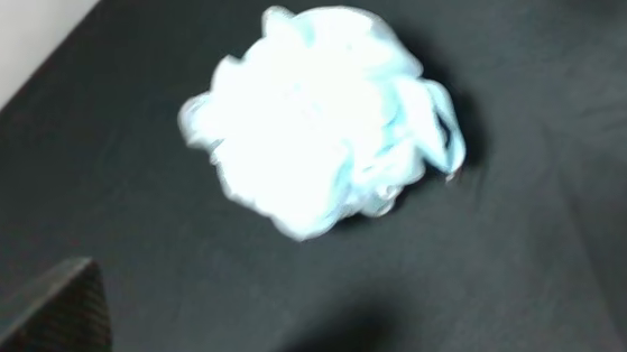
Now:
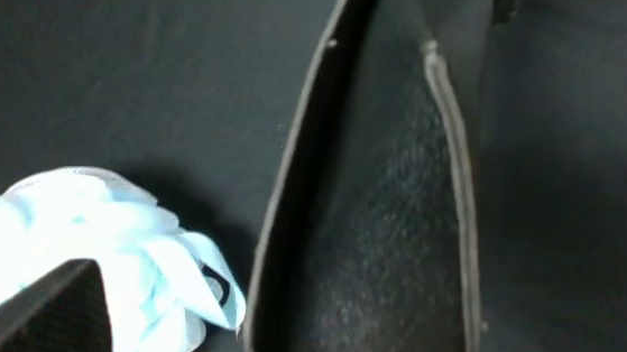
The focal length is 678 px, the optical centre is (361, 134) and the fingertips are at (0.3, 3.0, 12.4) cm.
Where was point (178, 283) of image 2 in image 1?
[414, 119]
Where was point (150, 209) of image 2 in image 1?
[402, 52]
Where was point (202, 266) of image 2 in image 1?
[435, 111]
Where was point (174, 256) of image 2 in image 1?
[415, 95]
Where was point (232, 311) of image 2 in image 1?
[451, 155]
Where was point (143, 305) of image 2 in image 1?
[384, 127]
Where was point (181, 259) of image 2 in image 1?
[420, 100]
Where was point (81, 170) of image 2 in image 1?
[353, 9]
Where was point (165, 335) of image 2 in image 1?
[394, 160]
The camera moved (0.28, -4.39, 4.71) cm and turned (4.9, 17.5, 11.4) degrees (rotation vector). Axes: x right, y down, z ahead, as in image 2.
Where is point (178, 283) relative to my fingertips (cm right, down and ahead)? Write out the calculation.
Same point in image 1: (414, 119)
Lens distortion: small
Corrected for the turn = (414, 119) rotated by (-4.9, -17.5, -11.4) degrees = (207, 188)
Disparity in y = 188 - 283 = -95 px
Pixels from centre = 188 - 134 = 54 px
Depth = (focal length * move down - pixels from centre * move ahead) / disparity = (678 * (-4.39) - 54 * 4.71) / (-95) = (-2976.42 - 254.34) / (-95) = -3230.76 / (-95) = 34.0 cm
Right of the camera = (x - centre x) * depth / focal length = (178 - 361) * 34.0 / 678 = -9.2 cm
Down from the camera = (y - centre y) * depth / focal length = (283 - 134) * 34.0 / 678 = 7.5 cm
From the fingertips = (right, down, depth) - fingertips = (-9.2, 7.5, 34.0) - (0.3, 3.0, 12.4) = (-9.5, 4.5, 21.6) cm
Between the fingers? no
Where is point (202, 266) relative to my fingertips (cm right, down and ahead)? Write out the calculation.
Same point in image 1: (435, 111)
Lens distortion: small
Corrected for the turn = (435, 111) rotated by (-4.9, -17.5, -11.4) degrees = (227, 176)
Disparity in y = 176 - 266 = -90 px
Pixels from centre = 176 - 134 = 42 px
Depth = (focal length * move down - pixels from centre * move ahead) / disparity = (678 * (-4.39) - 42 * 4.71) / (-90) = (-2976.42 - 197.82) / (-90) = -3174.24 / (-90) = 35.3 cm
Right of the camera = (x - centre x) * depth / focal length = (202 - 361) * 35.3 / 678 = -8.3 cm
Down from the camera = (y - centre y) * depth / focal length = (266 - 134) * 35.3 / 678 = 6.9 cm
From the fingertips = (right, down, depth) - fingertips = (-8.3, 6.9, 35.3) - (0.3, 3.0, 12.4) = (-8.6, 3.9, 22.9) cm
Between the fingers? no
